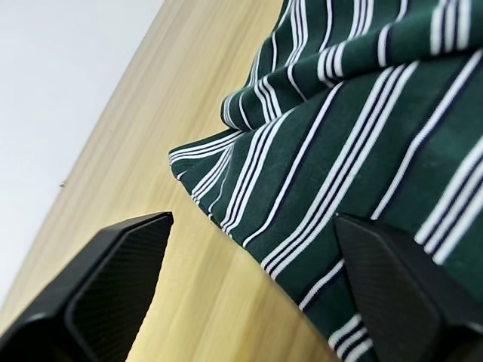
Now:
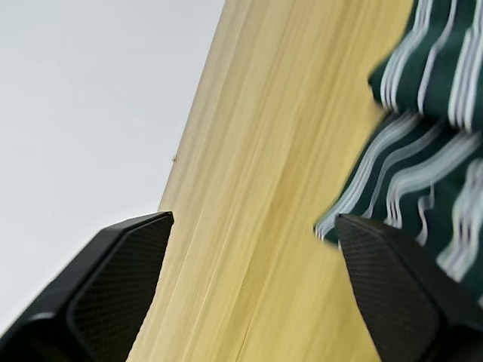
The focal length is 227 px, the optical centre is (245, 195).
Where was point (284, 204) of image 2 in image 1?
hidden
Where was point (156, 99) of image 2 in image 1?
[17, 109]
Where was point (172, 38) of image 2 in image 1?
[49, 43]
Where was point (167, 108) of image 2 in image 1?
[34, 121]
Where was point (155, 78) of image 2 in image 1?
[19, 85]
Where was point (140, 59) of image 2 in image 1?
[0, 60]
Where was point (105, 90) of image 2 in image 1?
out of view
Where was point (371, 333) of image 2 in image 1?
on the gripper
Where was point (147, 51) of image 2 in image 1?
[11, 52]
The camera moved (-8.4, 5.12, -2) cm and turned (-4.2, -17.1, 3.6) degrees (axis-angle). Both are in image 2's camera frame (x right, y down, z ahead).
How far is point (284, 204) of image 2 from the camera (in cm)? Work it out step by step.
In image 1: hidden, so can't triangulate
Depth by eye ≈ 22.6 cm
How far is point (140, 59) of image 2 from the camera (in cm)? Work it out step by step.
In image 1: (0, 60)
Lens distortion: too large to triangulate
Depth by eye ≈ 48.3 cm
